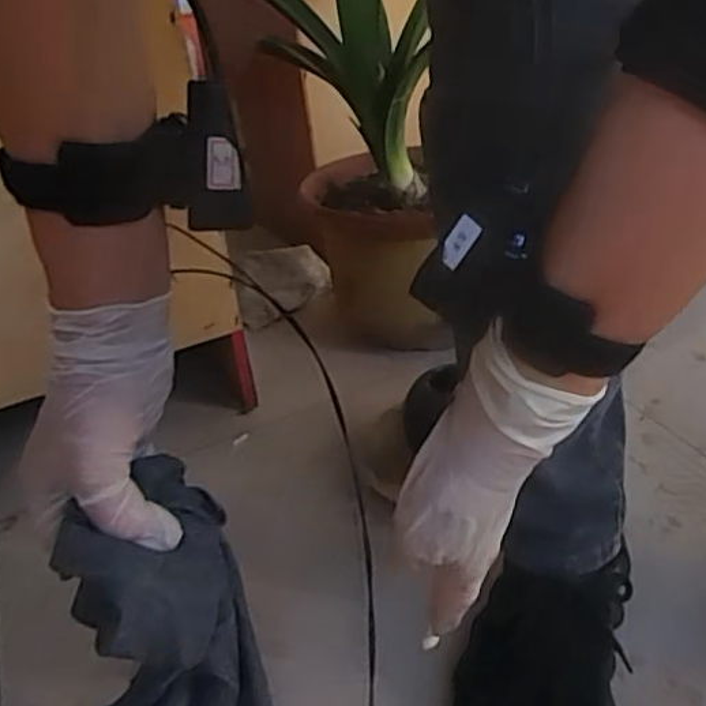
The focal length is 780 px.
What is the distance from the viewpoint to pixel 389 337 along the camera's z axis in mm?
898

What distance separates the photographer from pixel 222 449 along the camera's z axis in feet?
2.722

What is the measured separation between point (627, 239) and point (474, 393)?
0.375 ft

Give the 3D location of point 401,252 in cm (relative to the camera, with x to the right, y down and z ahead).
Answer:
(6.0, -12.2, 92.1)

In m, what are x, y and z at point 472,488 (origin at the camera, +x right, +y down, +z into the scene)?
(0.056, 0.061, 0.361)

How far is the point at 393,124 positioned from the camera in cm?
86.6

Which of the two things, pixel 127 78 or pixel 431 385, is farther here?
pixel 431 385

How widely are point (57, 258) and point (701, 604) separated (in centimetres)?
50.1

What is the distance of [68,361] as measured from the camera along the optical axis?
377 millimetres

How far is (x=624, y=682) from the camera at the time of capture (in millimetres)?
521

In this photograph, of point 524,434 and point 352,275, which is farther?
point 352,275

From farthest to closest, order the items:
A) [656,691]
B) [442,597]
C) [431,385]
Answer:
1. [431,385]
2. [656,691]
3. [442,597]

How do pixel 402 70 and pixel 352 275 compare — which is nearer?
pixel 402 70

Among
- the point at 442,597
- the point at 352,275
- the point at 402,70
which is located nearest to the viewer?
the point at 442,597

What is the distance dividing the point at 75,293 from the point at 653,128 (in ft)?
0.844

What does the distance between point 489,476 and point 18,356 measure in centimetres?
52.9

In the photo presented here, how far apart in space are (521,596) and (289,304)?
643mm

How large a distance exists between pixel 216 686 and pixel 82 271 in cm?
23.2

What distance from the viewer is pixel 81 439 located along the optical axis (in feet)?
1.204

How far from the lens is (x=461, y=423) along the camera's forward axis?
14.53 inches

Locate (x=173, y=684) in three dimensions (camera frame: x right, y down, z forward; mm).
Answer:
(-88, 168, 439)

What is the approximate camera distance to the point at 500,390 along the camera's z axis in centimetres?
34.2

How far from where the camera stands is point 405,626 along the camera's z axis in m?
0.554
